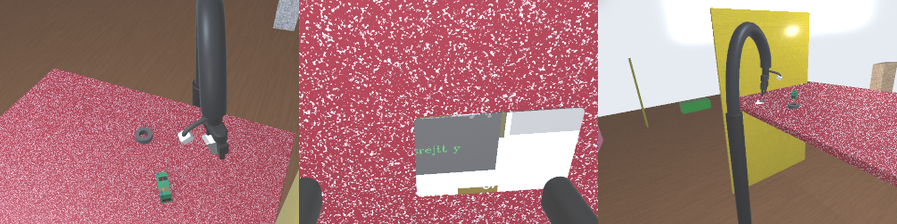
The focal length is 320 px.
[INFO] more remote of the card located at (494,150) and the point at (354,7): the card located at (494,150)
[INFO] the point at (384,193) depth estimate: 18.0 centimetres
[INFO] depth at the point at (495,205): 19.9 centimetres
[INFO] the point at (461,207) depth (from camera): 19.5 centimetres
